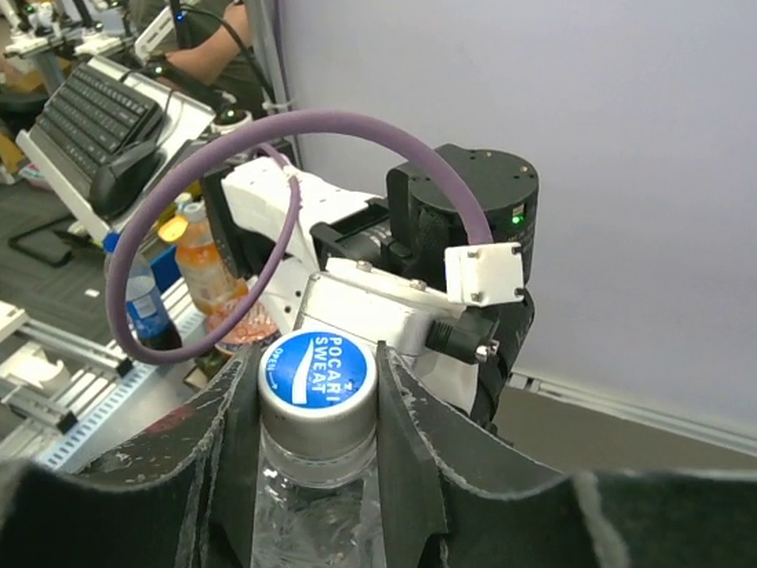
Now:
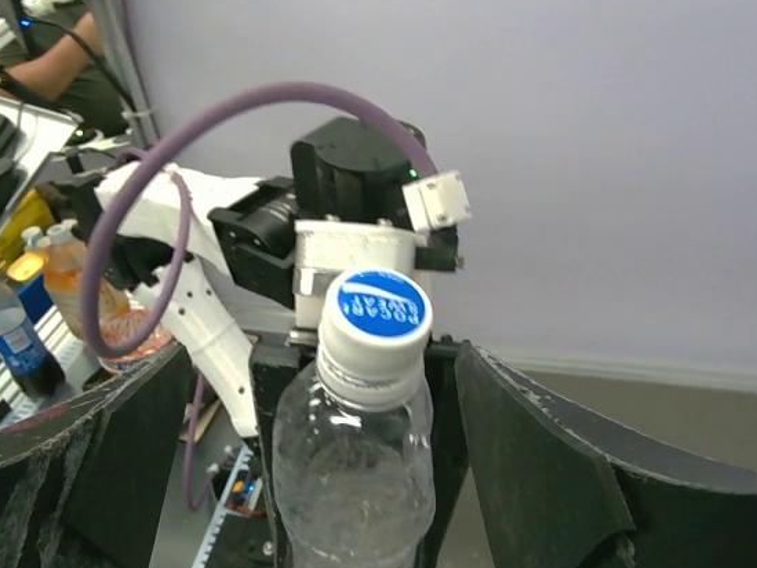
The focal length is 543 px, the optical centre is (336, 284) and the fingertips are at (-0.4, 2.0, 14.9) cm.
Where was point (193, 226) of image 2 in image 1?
[297, 235]
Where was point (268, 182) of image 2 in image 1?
[379, 201]
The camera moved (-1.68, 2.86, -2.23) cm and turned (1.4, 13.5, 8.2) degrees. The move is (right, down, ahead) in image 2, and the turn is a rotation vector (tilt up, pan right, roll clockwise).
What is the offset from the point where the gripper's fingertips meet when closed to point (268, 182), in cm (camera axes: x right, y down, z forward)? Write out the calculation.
In image 1: (379, 201)
Lens distortion: small
Corrected for the turn = (379, 201) rotated by (-1.4, -13.5, -8.2) degrees = (239, 218)
Shift in y = 218 - 182 = 36 px
Pixels from centre = 218 - 284 = -66 px
Depth = (focal length * move down - pixels from centre * move ahead) / shift = (543 * 2.86 - (-66) * (-2.23)) / 36 = (1552.98 - 147.18) / 36 = 1405.8 / 36 = 39.0 cm
Right of the camera = (x - centre x) * depth / focal length = (268 - 336) * 39.0 / 543 = -4.9 cm
Down from the camera = (y - centre y) * depth / focal length = (182 - 284) * 39.0 / 543 = -7.3 cm
From the fingertips = (right, down, depth) - fingertips = (-4.9, -7.3, 39.0) - (-0.4, 2.0, 14.9) = (-4.5, -9.3, 24.1) cm
Is that point where the fingertips would close? no
